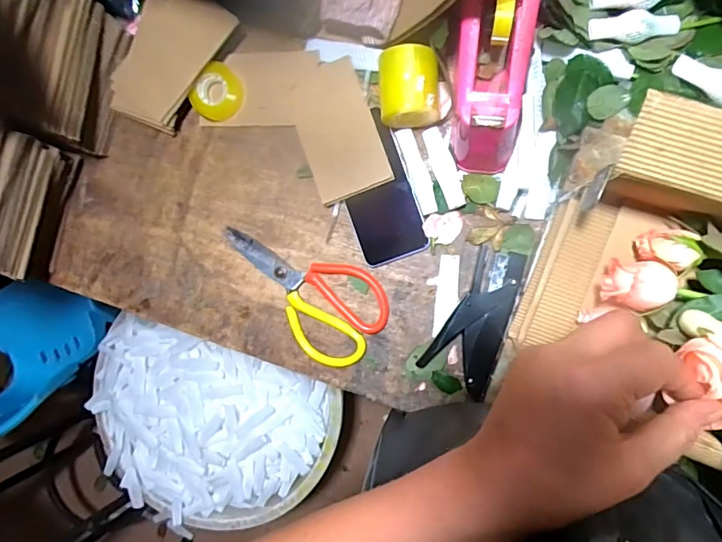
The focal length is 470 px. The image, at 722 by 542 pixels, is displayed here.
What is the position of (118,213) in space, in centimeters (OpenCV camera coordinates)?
(-27.7, -6.6, 55.8)

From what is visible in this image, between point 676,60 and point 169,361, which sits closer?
point 676,60

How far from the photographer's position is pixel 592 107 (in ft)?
1.436

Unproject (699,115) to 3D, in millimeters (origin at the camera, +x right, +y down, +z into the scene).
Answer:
(204, -94, 267)

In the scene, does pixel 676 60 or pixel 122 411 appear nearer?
pixel 676 60

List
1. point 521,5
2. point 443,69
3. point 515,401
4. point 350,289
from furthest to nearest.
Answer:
point 350,289
point 443,69
point 521,5
point 515,401

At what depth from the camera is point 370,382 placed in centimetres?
51.2

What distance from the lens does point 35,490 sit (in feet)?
5.311

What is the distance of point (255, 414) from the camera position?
0.974 m

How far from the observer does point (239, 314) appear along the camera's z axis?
53.7 centimetres

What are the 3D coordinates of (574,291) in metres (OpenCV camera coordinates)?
(0.170, 0.017, 0.360)

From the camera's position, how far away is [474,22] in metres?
0.406

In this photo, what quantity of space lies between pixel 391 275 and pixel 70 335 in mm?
1032

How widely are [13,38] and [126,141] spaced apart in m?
0.137

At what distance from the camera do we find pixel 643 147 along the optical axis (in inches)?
11.04

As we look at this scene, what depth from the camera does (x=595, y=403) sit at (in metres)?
0.211

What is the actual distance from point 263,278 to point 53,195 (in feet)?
0.794

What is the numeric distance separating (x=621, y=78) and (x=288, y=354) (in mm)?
444

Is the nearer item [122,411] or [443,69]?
[443,69]

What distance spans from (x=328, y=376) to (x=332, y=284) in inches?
4.04

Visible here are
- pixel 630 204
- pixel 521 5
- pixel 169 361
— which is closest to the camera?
pixel 630 204

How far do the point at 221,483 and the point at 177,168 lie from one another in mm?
759

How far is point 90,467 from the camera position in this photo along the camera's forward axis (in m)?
1.542
